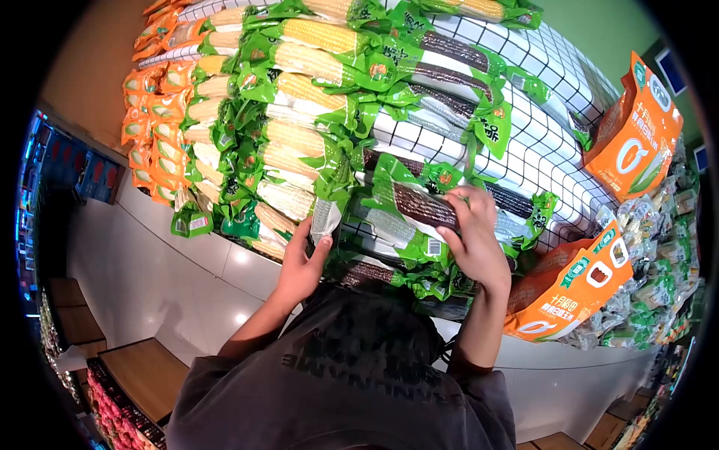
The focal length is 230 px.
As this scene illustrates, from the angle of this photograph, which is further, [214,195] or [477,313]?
[214,195]

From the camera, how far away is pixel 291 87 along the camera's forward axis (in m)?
0.324

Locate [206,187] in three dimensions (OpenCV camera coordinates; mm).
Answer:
(-400, -96, 474)

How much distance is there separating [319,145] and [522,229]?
457 mm

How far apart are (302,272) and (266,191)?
0.229m

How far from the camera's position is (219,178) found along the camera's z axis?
0.440m

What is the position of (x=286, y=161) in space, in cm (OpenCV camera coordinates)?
(-15.2, -12.5, 41.7)

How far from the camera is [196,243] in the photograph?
4.374 ft

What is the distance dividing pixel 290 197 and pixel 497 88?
44.3cm

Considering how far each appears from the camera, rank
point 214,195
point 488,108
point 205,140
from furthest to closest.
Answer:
point 214,195, point 205,140, point 488,108

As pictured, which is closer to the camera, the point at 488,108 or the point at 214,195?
the point at 488,108

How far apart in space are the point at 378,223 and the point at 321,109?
0.243 m

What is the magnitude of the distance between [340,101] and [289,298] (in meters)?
0.328

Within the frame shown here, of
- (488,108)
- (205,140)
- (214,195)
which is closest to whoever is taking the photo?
(488,108)

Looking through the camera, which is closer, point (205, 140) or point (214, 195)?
point (205, 140)

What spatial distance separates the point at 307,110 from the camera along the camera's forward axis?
1.170 feet

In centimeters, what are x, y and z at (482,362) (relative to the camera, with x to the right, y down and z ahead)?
(20.6, 24.0, 30.8)

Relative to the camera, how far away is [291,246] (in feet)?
1.122

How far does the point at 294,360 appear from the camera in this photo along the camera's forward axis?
0.700ft

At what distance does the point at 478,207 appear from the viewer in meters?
0.312

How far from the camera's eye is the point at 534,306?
0.359 m

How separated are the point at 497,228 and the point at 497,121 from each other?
22.1 centimetres

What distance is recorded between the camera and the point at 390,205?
36.1 centimetres
